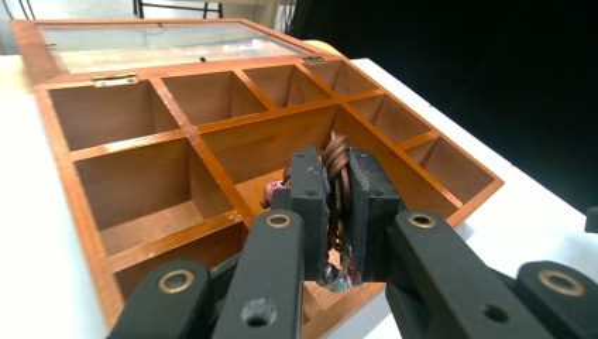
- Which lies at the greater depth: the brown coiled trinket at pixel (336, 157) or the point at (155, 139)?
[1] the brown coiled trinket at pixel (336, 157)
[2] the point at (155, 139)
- [2] the point at (155, 139)
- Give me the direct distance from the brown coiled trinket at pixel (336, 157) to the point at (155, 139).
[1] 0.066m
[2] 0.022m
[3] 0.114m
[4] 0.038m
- [3] 0.114m
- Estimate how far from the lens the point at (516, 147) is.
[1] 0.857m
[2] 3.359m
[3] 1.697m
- [1] 0.857m
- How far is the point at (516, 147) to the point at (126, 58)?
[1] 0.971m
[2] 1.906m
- [1] 0.971m
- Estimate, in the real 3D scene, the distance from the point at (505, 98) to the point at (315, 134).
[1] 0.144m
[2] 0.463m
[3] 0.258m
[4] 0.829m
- [4] 0.829m
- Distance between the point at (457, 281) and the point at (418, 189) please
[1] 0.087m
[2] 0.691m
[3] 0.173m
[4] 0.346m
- [3] 0.173m
